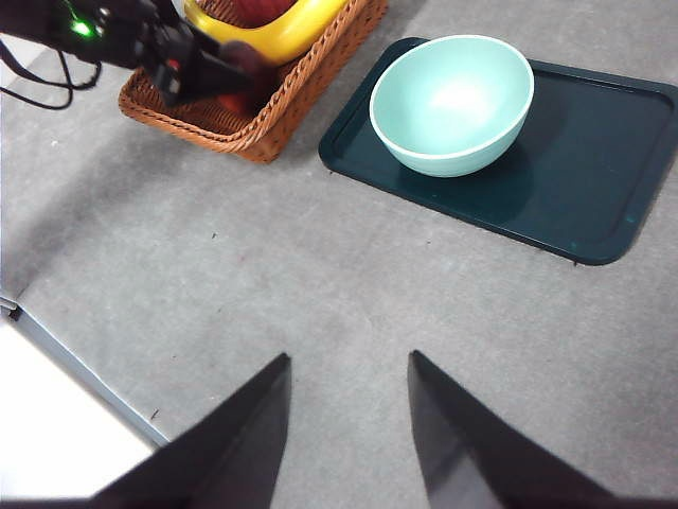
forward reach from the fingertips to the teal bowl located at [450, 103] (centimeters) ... 32.2
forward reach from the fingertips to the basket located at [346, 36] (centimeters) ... 41.0
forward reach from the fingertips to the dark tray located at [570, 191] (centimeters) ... 24.0
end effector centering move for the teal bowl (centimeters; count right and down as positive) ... (+8.8, -4.3)
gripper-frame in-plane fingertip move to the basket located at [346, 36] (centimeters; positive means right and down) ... (-0.1, -10.0)
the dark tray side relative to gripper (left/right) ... right
